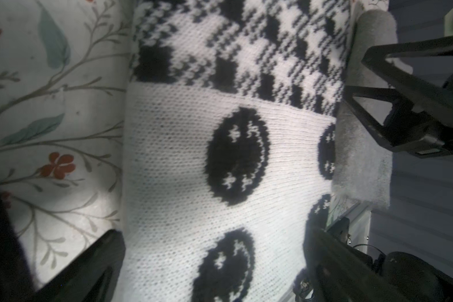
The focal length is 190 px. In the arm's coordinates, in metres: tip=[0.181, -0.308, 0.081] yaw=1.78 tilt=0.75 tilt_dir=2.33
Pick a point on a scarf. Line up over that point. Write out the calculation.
Scarf: at (190, 151)
Going straight down, the gripper lands at: (188, 217)
Gap right in the image ~ 0.001 m
Gap up in the image ~ 0.037 m
Image right, in the arm's axes = (cos(yaw), sin(yaw)) = (cos(1.78), sin(1.78)) = (-0.208, 0.978)
Image up, in the arm's axes = (-sin(yaw), cos(yaw)) = (-0.978, -0.208)
Move = gap right * image right + gap up * image up = 0.001 * (-0.208, 0.978) + 0.037 * (-0.978, -0.208) = (-0.036, -0.007) m
New position = tip + move = (0.181, -0.308) + (-0.036, -0.007) = (0.145, -0.315) m
Distance to move = sqrt((-0.036)**2 + (-0.007)**2) = 0.037 m
Lined up before moving (within 0.02 m)? 0.037 >= 0.02, so no
